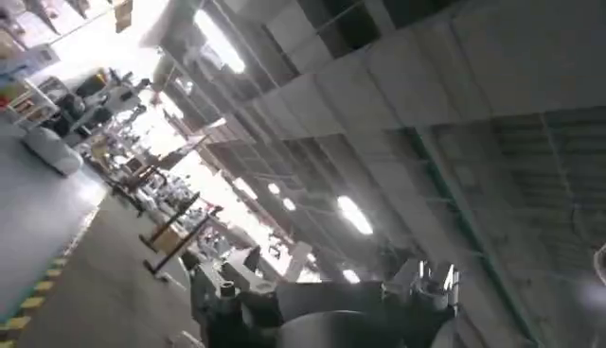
How far is the point at column 37, row 145 from where the picture was taken in feet? Seen from the camera, the point at column 37, row 145 lies at a depth of 9.7 ft.
